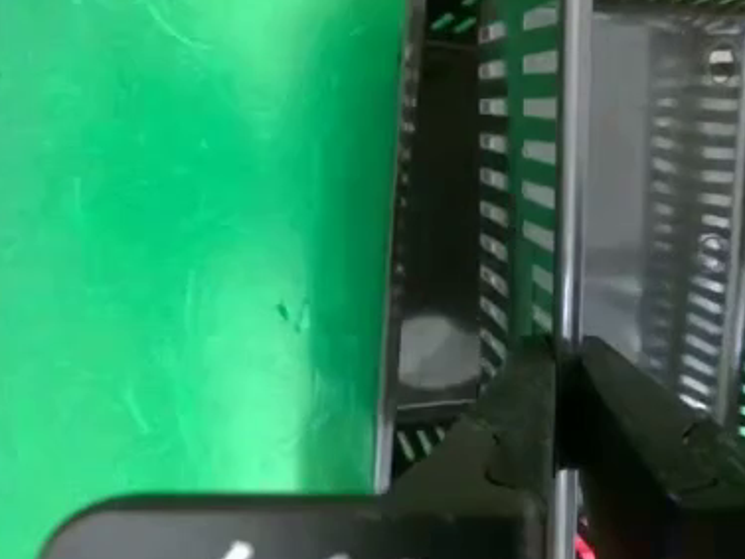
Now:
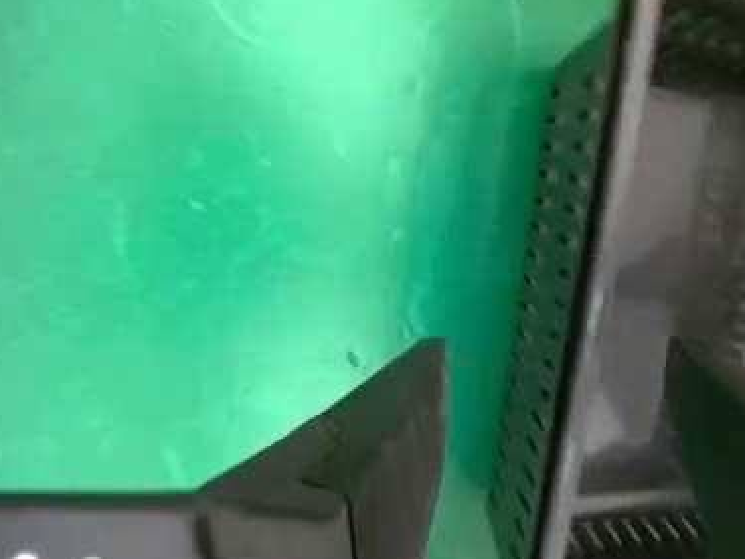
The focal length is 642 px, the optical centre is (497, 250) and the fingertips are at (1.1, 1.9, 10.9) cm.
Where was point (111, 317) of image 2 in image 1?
[74, 276]
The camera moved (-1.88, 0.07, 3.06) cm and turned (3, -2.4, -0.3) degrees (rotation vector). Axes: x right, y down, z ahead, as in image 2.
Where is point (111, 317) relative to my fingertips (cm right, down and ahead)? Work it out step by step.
In image 1: (74, 276)
Lens distortion: small
Corrected for the turn = (74, 276) rotated by (-3, 2.4, 0.3) degrees = (110, 307)
Disparity in y = 307 - 317 = -10 px
Pixels from centre = 307 - 250 = 57 px
Depth = (focal length × move down - pixels from centre × move ahead) / disparity = (642 × 0.07 - 57 × 3.06) / (-10) = (44.94 - 174.42) / (-10) = -129.48 / (-10) = 12.9 cm
Right of the camera = (x - centre x) × depth / focal length = (111 - 497) × 12.9 / 642 = -7.8 cm
Down from the camera = (y - centre y) × depth / focal length = (317 - 250) × 12.9 / 642 = 1.3 cm
From the fingertips = (right, down, depth) - fingertips = (-7.8, 1.3, 12.9) - (1.1, 1.9, 10.9) = (-8.9, -0.6, 2.0) cm
Between the fingers? no
